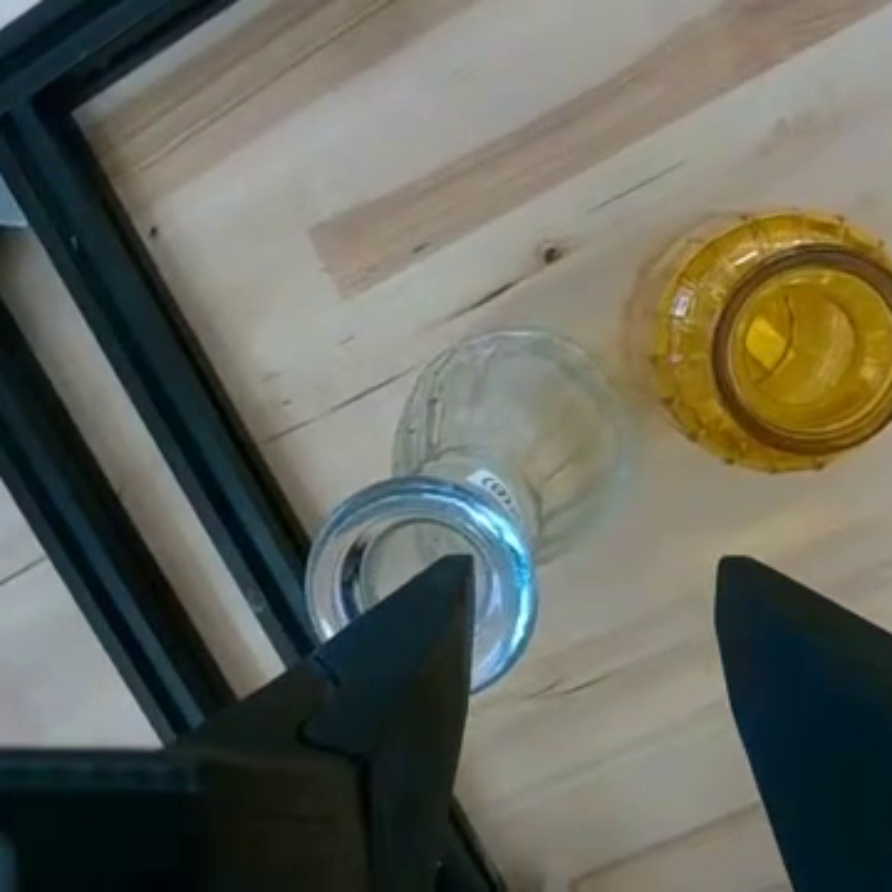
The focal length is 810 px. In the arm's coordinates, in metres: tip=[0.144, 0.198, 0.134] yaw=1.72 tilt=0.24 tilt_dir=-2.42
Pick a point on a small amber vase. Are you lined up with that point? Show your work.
Small amber vase: pixel (779, 335)
Going straight down, the gripper lands at: (629, 445)
Offset right in the picture ≈ 0.028 m
Offset up in the picture ≈ 0.034 m
Picture right, in the arm's axes = (cos(yaw), sin(yaw)) = (cos(1.72), sin(1.72)) = (-0.149, 0.989)
Picture up, in the arm's axes = (-sin(yaw), cos(yaw)) = (-0.989, -0.149)
Move = offset right · picture right + offset up · picture up = 0.028 · (-0.149, 0.989) + 0.034 · (-0.989, -0.149) = (-0.038, 0.023) m
Goal = tip + move = (0.144, 0.198) + (-0.038, 0.023) = (0.106, 0.221) m
Distance to move = √((-0.038)² + 0.023²) = 0.044 m
Lined up (within 0.02 m)? 0.044 ≥ 0.02, so no
